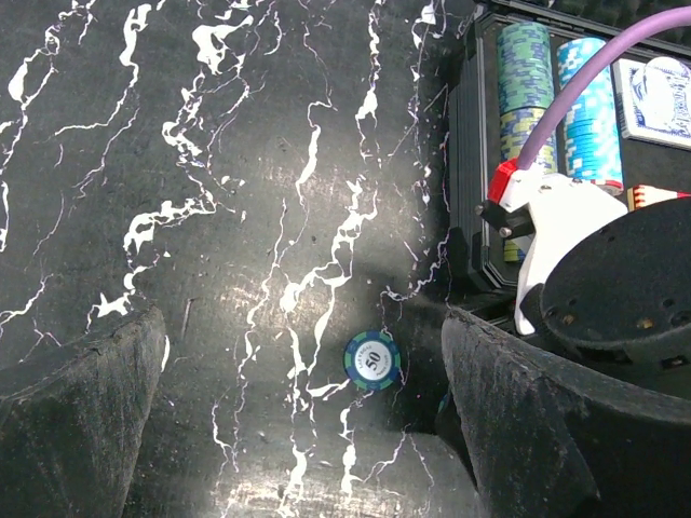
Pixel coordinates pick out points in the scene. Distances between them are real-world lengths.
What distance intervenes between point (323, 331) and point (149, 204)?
14.2cm

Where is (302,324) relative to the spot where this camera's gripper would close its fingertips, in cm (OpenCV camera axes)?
(-1.5, 2.5, 16.3)

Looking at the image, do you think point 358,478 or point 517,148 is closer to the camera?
point 358,478

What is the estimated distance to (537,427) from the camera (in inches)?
3.57

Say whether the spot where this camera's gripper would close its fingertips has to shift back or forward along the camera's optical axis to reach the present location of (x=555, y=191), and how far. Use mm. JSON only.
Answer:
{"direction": "forward", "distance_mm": 79}

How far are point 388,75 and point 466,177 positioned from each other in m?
0.110

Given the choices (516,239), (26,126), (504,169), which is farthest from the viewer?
(26,126)

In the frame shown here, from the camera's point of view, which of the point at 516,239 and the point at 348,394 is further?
the point at 348,394

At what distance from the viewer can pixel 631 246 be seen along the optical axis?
13.9cm

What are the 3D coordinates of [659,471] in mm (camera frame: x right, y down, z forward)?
(39, 27, 61)

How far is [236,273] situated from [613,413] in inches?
10.23

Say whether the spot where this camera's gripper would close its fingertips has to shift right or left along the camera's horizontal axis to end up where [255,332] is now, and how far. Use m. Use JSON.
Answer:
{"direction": "left", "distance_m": 0.045}

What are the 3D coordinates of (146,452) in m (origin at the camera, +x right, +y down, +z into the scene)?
(-0.118, 0.115, 0.265)

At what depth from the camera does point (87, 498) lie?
9.3 cm

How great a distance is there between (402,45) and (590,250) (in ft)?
0.962

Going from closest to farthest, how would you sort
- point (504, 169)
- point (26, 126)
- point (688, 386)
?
point (688, 386)
point (504, 169)
point (26, 126)

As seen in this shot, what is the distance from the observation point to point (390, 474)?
308 mm

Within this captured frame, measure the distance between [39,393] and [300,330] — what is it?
236 mm

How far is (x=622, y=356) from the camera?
0.125m

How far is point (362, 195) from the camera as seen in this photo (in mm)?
345

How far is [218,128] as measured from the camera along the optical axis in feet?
1.055

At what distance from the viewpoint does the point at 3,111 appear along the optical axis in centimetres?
27.9

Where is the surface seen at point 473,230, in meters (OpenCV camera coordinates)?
(0.085, -0.019, 0.320)

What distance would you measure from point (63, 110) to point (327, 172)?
0.596ft

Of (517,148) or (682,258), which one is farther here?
(517,148)

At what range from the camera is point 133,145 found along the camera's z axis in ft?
0.985

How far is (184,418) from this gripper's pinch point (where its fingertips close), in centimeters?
17.1
